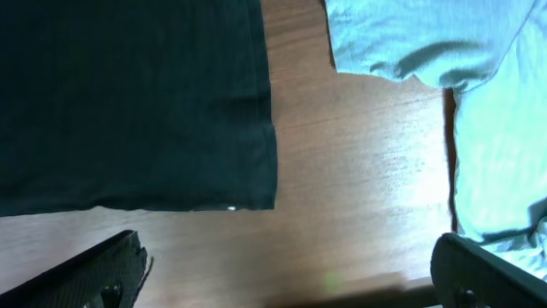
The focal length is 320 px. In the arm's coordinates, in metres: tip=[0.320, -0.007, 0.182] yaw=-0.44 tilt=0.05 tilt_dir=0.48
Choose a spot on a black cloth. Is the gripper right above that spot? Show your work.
Black cloth: pixel (128, 127)
Spot straight below the gripper: (281, 89)
Gap right in the picture ≈ -0.139 m
Gap up in the picture ≈ -0.034 m
Picture right, in the arm's axes = (cos(yaw), sin(yaw)) = (cos(-0.44), sin(-0.44)) = (0.905, -0.426)
Picture up, in the arm's axes = (-sin(yaw), cos(yaw)) = (0.426, 0.905)
Move = gap right × picture right + gap up × picture up = -0.139 × (0.905, -0.426) + (-0.034) × (0.426, 0.905) = (-0.140, 0.028) m
Goal = tip + move = (0.320, -0.007) + (-0.140, 0.028) = (0.180, 0.021) m
Distance to move = √((-0.140)² + 0.028²) = 0.143 m
Lined up (within 0.02 m)? 0.143 ≥ 0.02, so no
